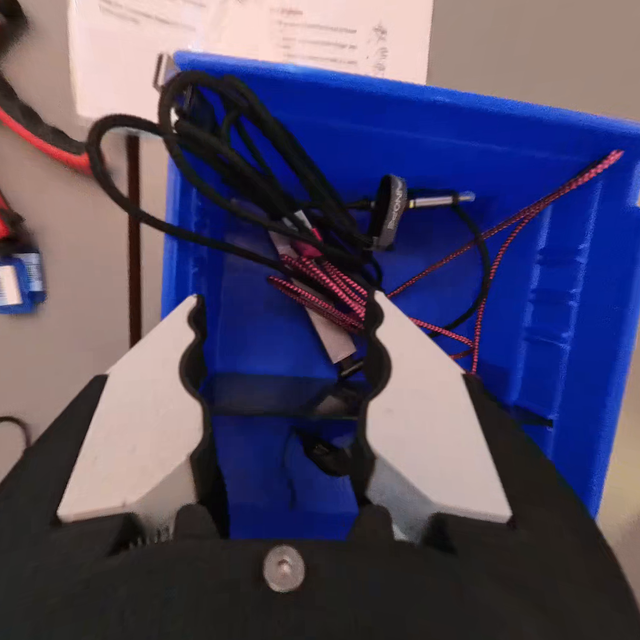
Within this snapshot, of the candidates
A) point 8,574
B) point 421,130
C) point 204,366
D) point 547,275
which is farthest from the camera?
point 547,275

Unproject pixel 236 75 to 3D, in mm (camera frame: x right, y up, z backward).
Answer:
(-33, 93, -132)

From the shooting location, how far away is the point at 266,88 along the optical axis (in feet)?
0.46

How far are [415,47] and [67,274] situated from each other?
0.28 metres

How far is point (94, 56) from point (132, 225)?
9.5 cm

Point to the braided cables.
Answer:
(231, 168)

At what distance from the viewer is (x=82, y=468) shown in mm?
61

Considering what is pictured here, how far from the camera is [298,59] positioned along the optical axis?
0.23m

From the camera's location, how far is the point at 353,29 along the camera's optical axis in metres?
0.23

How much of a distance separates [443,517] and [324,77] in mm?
151

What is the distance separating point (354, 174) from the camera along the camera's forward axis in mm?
204

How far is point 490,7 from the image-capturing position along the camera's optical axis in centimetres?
25.1

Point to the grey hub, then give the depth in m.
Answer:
[324, 332], 0.241 m

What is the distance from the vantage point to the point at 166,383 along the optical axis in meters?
0.08

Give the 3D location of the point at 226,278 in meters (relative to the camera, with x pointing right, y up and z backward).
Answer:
(-0.066, 0.028, -0.231)

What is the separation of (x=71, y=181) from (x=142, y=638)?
26.7 cm

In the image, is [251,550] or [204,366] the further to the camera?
[204,366]

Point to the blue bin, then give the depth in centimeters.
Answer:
(430, 128), 16.5 centimeters

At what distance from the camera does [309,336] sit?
0.812 feet

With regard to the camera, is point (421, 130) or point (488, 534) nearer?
point (488, 534)
